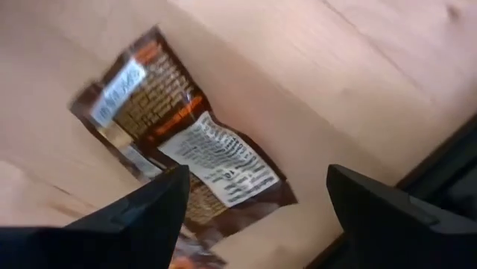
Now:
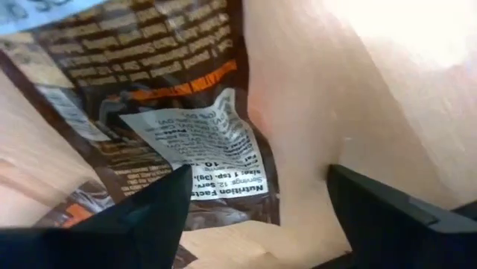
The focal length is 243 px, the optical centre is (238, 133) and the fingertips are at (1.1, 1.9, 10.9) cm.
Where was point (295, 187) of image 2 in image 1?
[296, 171]
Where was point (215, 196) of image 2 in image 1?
[245, 197]
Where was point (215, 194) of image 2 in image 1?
[244, 196]
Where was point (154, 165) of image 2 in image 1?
[196, 188]
